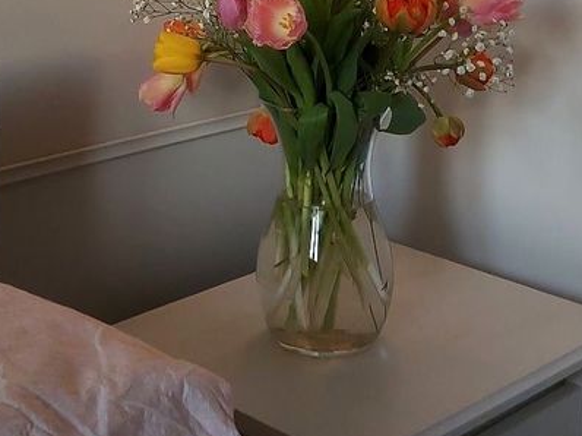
Camera distance of the flower bouquet located at (x=325, y=85)? I'd say 2.33 m.
is the clear glass vase located at (x=326, y=261) further away than 4.2 m from cam No.
At what distance from the camera does point (x=158, y=182) appear? About 2.68 m.
For this image, determine the depth of point (x=426, y=307). That's 2.55 m.
At what distance from the camera does point (x=44, y=21) appear? Depth: 2.51 m.
Give me the direct distance from point (x=158, y=182) to the flower bouquet located at (x=325, y=85). Best guess: 0.41 m.
How far does the camera sit from point (x=503, y=435)? I'd say 2.39 m.
how far is point (x=503, y=435) from the clear glass vase located at (x=326, y=261) in real life Close to 0.28 m.
